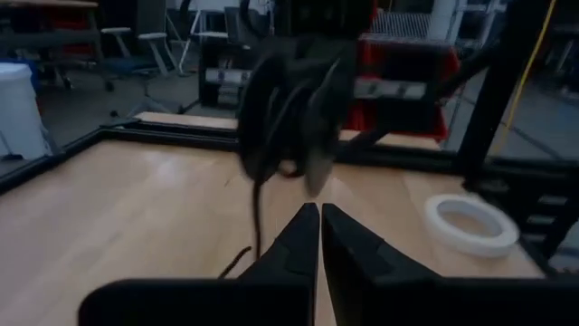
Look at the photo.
Where does the white tape roll @ x=493, y=245 lie vertically with respect to the gripper's line of approach, according to the wrist camera (mm)?
=> down 160
How far away from the viewer does the white tape roll @ x=493, y=245 sit (mm)? Digits only.
=> 358
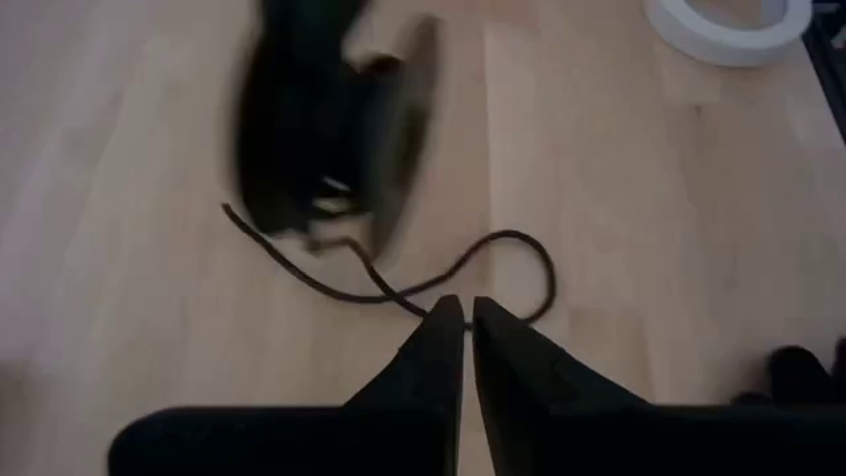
Where does the white tape roll @ x=721, y=45 lie vertically with respect to the gripper's line of approach, according to the wrist camera (mm)?
=> up 84
How far away from the viewer does the white tape roll @ x=721, y=45 sit (mm)? Digits only.
=> 307
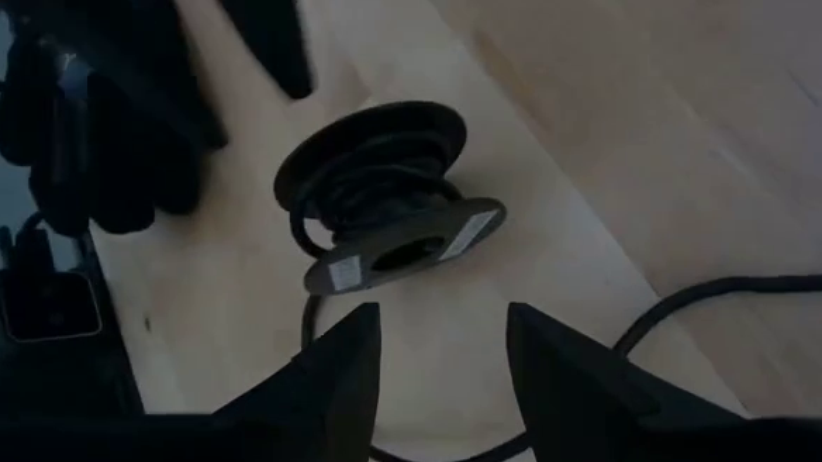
Where does the spool @ x=361, y=182 lie vertically with respect to the gripper's line of approach, according to the wrist camera (mm)?
=> up 27
How far away from the viewer does the spool @ x=361, y=182 sit (mm)? Digits only.
=> 126
